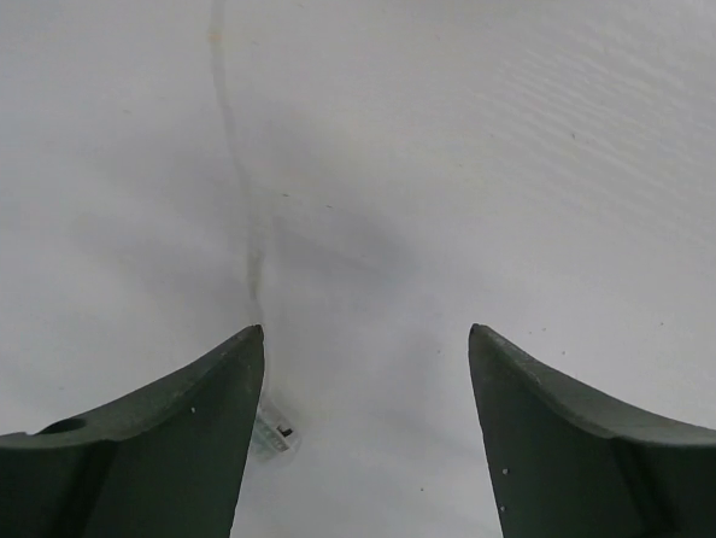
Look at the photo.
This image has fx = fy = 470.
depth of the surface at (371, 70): 15.8 centimeters
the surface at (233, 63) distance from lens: 16.9 centimeters
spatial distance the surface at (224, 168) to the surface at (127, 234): 6.0 centimeters
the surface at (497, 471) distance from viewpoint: 11.7 centimeters
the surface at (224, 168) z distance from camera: 18.5 centimeters
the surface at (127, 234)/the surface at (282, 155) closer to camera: the surface at (282, 155)
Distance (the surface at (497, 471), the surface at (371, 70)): 12.8 centimeters
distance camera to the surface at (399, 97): 15.9 centimeters
